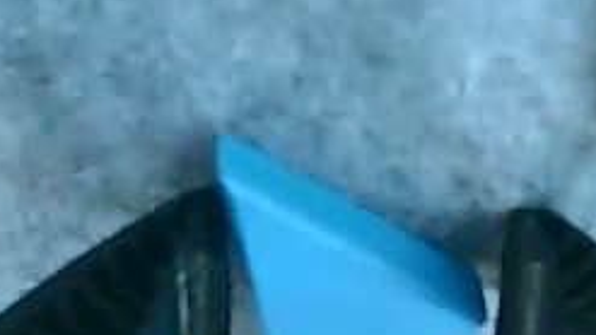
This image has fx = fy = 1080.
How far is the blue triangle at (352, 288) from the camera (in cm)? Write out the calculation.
True size ≈ 2.2 cm
Endpoints: (259, 315), (463, 257)
Size in pixels = sqrt((463 - 259)^2 + (315 - 257)^2) = 212 px
Distance from the camera = focal length * true size / size in pixels = 1080 * 2.2 / 212 = 11.2 cm
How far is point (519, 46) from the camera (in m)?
0.100
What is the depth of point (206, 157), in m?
0.112
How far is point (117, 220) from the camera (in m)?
0.118
